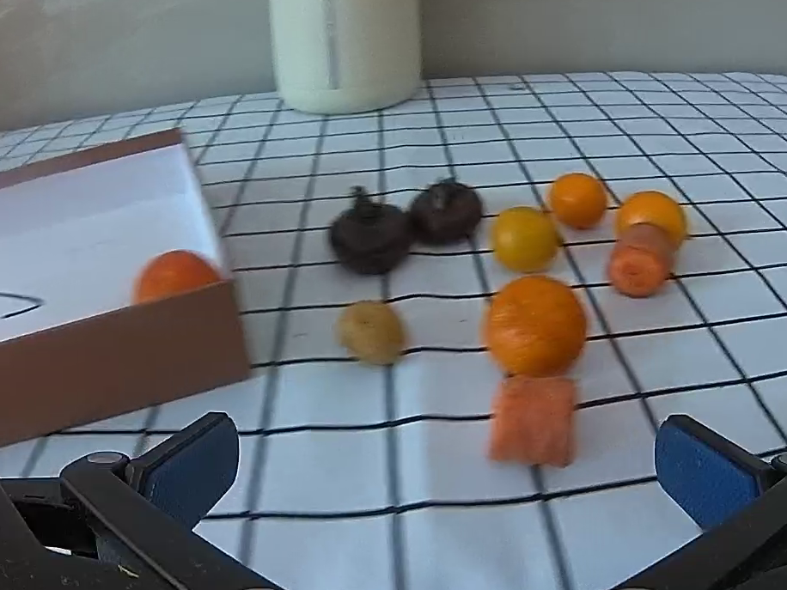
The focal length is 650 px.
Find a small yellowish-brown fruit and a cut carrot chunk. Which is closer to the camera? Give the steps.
Small yellowish-brown fruit: pixel (372, 331), depth ≈ 23.8 cm
Cut carrot chunk: pixel (533, 422), depth ≈ 19.8 cm
Comparison: 19.8 < 23.8
Answer: cut carrot chunk
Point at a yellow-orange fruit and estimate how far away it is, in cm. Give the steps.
Position in the image: (524, 240)
Edge pixels: (489, 240), (560, 240)
Span in the image = 560 - 489 = 71 px
Actual span ≈ 3.4 cm
Depth = focal length × actual span / span in the image = 650 × 3.4 / 71 = 31.1 cm
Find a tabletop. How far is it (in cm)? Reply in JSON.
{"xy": [750, 154], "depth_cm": 44.2}
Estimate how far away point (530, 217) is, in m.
0.299
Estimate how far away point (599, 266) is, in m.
0.312
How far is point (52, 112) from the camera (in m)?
0.600
